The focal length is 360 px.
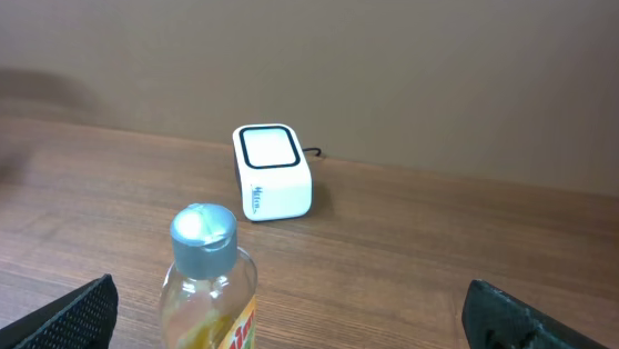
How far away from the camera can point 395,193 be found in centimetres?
54.7

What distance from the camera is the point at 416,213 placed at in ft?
1.64

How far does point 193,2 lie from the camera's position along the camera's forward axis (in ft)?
1.87

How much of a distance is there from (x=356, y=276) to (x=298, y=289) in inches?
2.53

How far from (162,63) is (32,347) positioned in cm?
65.0

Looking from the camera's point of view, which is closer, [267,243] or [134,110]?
[267,243]

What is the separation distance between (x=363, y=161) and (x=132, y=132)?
0.46 m

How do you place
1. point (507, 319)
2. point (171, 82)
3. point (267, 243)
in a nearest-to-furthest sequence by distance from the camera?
point (507, 319) < point (267, 243) < point (171, 82)

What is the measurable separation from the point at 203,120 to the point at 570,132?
602 millimetres

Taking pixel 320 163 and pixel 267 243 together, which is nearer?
pixel 267 243

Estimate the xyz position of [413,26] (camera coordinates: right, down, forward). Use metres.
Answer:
(0.151, -0.216, 0.526)

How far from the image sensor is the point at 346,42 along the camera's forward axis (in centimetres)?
55.5

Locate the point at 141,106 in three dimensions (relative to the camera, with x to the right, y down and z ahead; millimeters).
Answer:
(-328, -133, 680)

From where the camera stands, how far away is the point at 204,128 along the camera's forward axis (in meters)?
0.67

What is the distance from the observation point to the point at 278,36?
22.43 inches

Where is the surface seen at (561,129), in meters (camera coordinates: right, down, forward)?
(0.378, -0.068, 0.553)

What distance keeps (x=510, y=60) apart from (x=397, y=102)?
0.17m

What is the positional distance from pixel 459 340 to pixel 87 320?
0.32 meters

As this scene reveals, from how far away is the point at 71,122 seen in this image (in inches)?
28.66

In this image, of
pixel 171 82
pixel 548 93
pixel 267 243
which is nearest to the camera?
pixel 267 243

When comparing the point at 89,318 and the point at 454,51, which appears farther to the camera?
the point at 454,51

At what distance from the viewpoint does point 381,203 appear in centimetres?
51.7

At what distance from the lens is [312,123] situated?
62.8 centimetres
